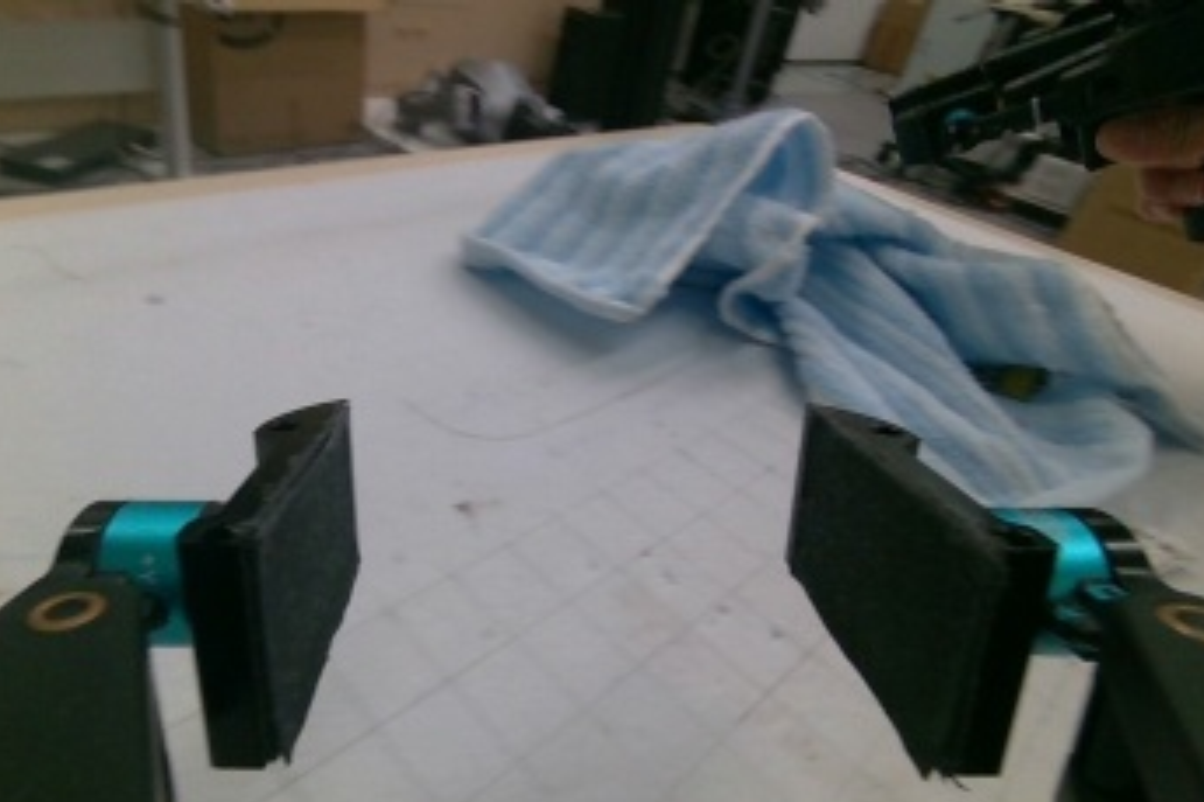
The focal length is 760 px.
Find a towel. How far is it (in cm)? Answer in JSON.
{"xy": [810, 278], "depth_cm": 34.2}
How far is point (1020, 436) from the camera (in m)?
0.291
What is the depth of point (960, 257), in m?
0.339
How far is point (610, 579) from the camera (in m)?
0.203
